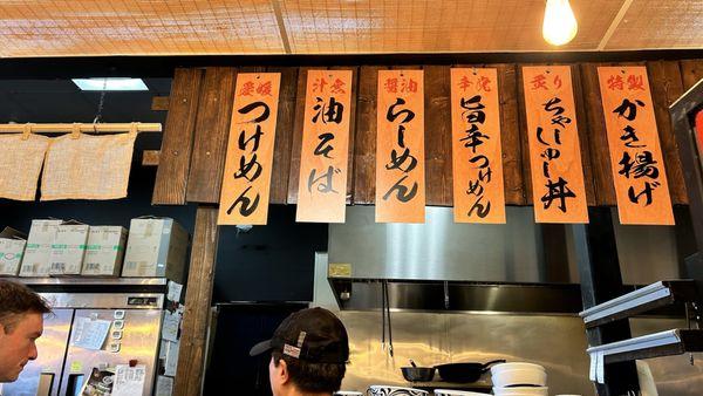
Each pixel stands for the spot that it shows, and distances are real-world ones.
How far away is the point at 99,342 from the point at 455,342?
389 cm

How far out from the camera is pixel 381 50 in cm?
356

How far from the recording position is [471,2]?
3.16 meters

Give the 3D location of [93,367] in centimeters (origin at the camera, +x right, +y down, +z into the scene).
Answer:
(-271, 178, 573)

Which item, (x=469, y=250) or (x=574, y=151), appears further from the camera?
(x=469, y=250)

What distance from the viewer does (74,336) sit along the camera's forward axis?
19.2ft

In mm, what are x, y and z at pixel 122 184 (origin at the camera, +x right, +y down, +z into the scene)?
(-1564, -92, 3725)

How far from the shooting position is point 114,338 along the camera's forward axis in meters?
5.83

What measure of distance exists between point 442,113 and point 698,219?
1.70 metres

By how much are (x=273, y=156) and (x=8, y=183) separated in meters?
1.93

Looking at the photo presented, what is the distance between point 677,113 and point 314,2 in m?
1.97

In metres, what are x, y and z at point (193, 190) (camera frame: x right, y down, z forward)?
(-1.01, -0.05, 3.50)

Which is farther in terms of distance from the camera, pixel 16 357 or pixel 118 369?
pixel 118 369

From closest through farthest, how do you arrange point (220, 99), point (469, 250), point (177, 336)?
point (220, 99) < point (469, 250) < point (177, 336)

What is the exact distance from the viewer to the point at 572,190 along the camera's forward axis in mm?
3324

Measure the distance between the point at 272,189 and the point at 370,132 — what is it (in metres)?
0.74

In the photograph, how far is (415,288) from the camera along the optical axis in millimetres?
5547

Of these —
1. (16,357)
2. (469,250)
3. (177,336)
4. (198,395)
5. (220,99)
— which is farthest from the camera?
(177,336)

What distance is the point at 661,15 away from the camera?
323cm

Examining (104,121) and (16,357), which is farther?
(104,121)

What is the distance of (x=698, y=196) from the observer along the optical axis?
2301mm

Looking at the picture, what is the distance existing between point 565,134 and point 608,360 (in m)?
1.38

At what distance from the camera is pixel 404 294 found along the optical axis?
5750mm
